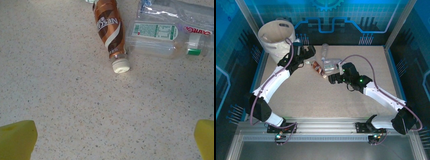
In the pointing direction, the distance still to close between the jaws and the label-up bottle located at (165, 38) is 198 mm.
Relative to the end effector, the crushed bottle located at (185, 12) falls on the right.
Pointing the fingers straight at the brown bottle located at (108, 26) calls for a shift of 10 mm to the left and 9 mm up.
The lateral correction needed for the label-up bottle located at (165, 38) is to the right.
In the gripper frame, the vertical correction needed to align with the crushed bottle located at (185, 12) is 36 mm up.
